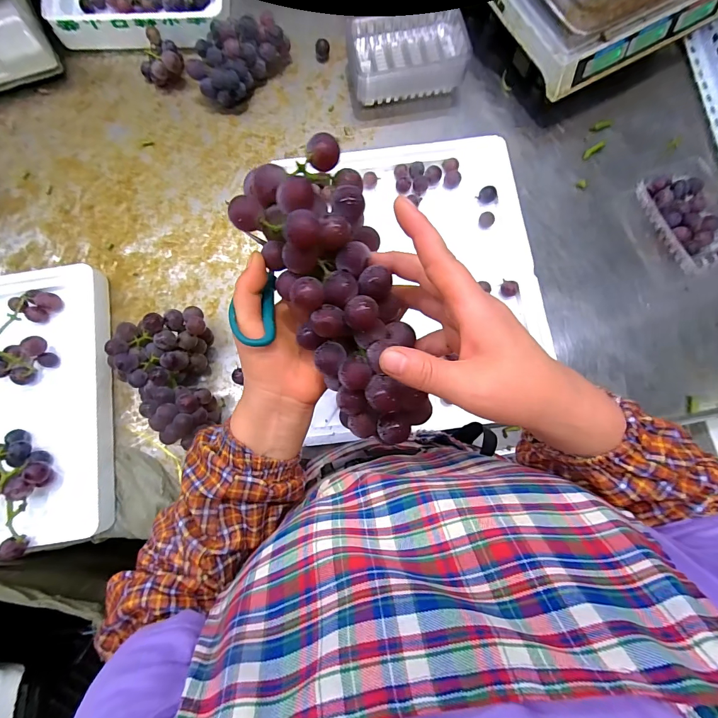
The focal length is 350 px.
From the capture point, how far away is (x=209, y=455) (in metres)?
0.27

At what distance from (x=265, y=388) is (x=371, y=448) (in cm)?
17.2

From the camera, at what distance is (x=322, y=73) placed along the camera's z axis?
0.62 m

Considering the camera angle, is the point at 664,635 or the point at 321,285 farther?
the point at 321,285

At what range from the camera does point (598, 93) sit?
627 millimetres

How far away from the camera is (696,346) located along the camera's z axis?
21.49 inches

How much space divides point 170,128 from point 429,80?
442 mm

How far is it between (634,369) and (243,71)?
76.2cm

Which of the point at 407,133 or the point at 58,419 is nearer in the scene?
the point at 58,419

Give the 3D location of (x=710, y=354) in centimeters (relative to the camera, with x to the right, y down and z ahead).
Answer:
(52.0, -0.5, 54.4)

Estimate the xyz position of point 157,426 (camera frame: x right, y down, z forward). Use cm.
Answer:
(-26.3, 8.8, 43.7)

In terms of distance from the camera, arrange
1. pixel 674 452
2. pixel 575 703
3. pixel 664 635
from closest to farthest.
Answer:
pixel 575 703
pixel 664 635
pixel 674 452

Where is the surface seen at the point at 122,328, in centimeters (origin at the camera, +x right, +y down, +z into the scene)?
(-31.0, -3.9, 44.1)

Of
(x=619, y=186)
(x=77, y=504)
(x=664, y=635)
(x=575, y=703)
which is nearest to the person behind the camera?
(x=575, y=703)

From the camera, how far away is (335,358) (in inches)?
9.95

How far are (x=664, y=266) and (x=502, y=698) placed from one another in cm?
66.1

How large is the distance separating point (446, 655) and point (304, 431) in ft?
0.60

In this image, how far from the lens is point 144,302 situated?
0.54 m

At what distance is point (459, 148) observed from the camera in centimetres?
56.8

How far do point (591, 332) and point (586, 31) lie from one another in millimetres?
429

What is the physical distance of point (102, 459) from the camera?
461 mm

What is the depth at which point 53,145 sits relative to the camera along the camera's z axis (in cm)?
57.3
